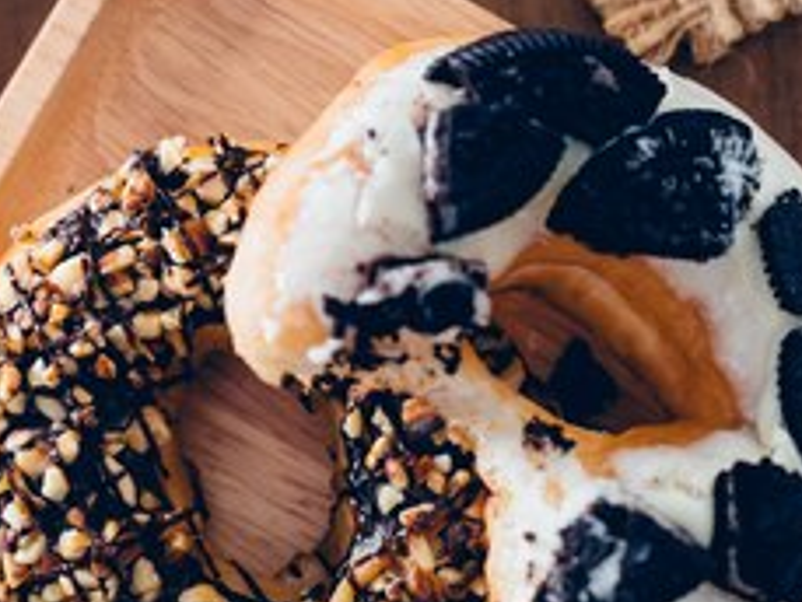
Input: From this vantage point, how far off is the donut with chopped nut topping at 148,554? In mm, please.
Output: 463 millimetres
